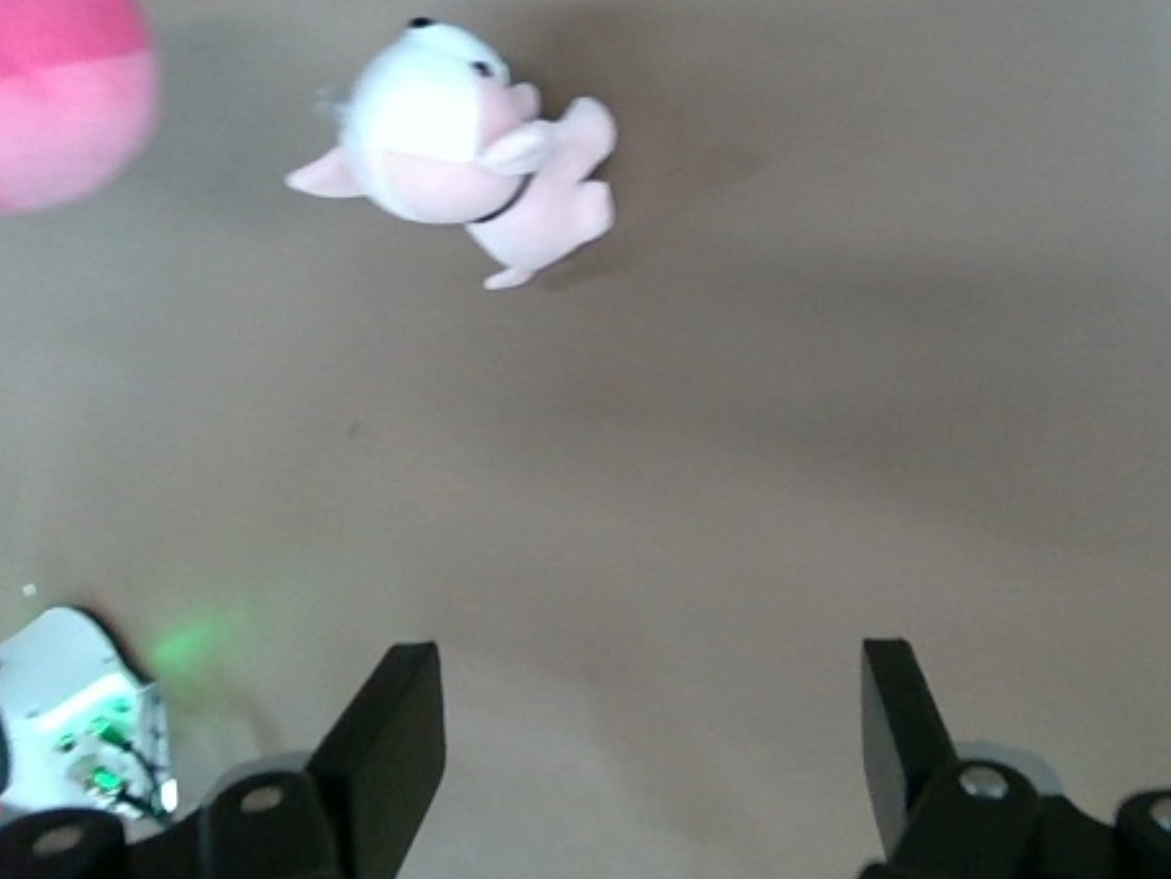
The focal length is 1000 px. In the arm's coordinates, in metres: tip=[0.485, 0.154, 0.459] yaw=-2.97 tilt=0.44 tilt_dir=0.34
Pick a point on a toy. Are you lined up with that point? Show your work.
Toy: pixel (444, 144)
Spot straight below the gripper: (1026, 280)
Gap right in the picture: about -0.287 m
Gap up in the picture: about 0.082 m
Picture right, in the arm's axes = (cos(yaw), sin(yaw)) = (cos(-2.97), sin(-2.97)) = (-0.985, -0.171)
Picture up, in the arm's axes = (-sin(yaw), cos(yaw)) = (0.171, -0.985)
Move = gap right * picture right + gap up * picture up = -0.287 * (-0.985, -0.171) + 0.082 * (0.171, -0.985) = (0.297, -0.032) m
New position = tip + move = (0.485, 0.154) + (0.297, -0.032) = (0.782, 0.122) m
Distance to move = sqrt(0.297^2 + (-0.032)^2) = 0.299 m
Lined up (within 0.02 m)? 0.299 >= 0.02, so no
